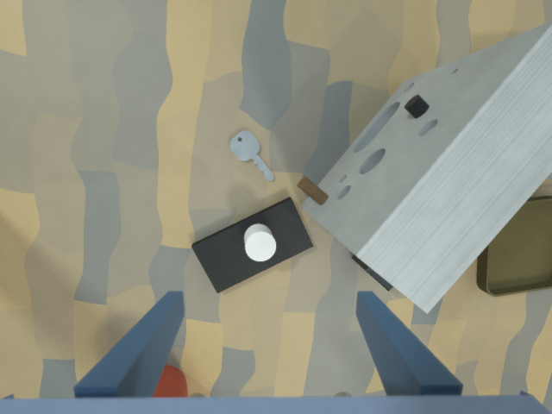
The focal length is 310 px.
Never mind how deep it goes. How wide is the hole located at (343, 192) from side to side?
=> about 0.014 m
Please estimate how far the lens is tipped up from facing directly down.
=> about 13°
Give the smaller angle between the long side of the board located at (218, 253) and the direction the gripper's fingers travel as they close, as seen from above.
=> about 25°
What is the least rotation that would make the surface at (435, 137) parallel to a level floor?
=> about 90°
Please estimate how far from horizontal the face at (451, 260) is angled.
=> about 0°
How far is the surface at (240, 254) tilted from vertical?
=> about 90°
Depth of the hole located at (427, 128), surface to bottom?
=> about 0.005 m
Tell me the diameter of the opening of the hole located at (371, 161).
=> about 0.025 m
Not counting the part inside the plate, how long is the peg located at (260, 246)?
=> about 0.029 m
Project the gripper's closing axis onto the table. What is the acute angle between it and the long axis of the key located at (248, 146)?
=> about 51°
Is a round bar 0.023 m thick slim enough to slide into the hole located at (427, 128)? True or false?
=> false
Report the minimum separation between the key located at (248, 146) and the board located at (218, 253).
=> about 0.023 m
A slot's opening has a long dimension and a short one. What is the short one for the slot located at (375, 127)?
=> about 0.031 m
